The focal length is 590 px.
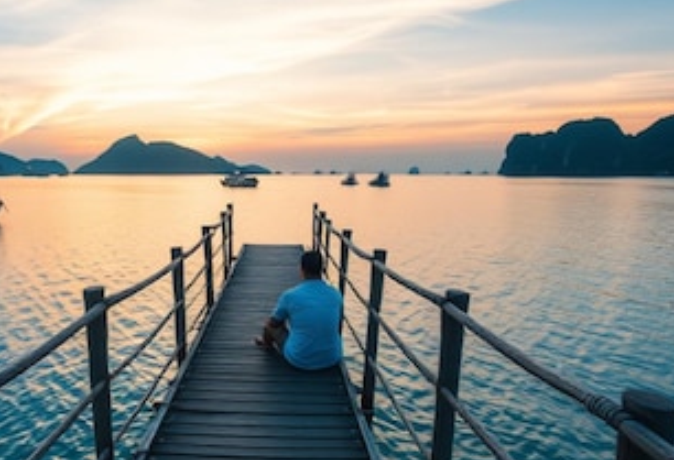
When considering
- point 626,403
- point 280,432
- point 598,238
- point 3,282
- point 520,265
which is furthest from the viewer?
point 598,238

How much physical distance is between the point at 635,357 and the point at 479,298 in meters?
6.85

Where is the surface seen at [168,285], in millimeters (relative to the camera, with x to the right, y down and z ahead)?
(-7062, 2323, 23604)

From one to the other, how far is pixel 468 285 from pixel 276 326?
1657 cm

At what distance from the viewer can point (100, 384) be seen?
439cm

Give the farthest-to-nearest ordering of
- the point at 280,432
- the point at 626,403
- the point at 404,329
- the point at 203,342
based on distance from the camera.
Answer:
the point at 404,329, the point at 203,342, the point at 280,432, the point at 626,403

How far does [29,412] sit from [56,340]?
25.6 ft

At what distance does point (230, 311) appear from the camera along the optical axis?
11.8 meters

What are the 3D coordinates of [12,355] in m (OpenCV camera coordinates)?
(-7.84, 3.02, 12.86)

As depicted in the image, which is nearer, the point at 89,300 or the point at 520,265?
the point at 89,300

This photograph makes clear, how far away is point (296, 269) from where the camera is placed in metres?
16.1

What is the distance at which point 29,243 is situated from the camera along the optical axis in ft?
117

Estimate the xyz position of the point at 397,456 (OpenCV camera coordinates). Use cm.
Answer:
(88, 350, 904)

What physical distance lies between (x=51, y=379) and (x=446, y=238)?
1295 inches

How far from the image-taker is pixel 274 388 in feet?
25.0

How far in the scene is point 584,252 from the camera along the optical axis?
34234 millimetres

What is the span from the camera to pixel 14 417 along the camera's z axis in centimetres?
961

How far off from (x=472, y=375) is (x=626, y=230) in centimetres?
3704

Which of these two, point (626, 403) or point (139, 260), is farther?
point (139, 260)

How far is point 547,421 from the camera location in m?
10.9

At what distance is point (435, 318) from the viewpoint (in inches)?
719

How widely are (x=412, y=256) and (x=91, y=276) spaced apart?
676 inches
